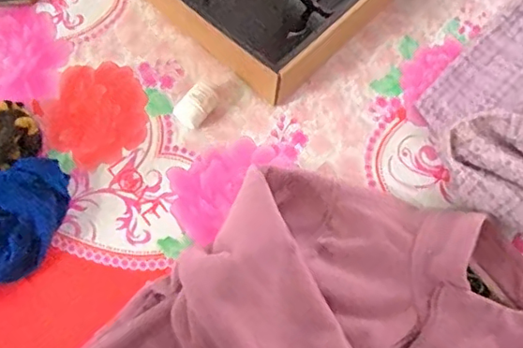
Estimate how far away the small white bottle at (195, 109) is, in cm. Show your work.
Endpoints: (215, 85), (179, 124)
Actual size ≈ 7.1 cm
Size in the image = √((215 - 179)² + (124 - 85)²) = 53 px
Focal length ≈ 570 px
Depth = focal length · actual size / size in the image = 570 · 7.1 / 53 = 76.4 cm
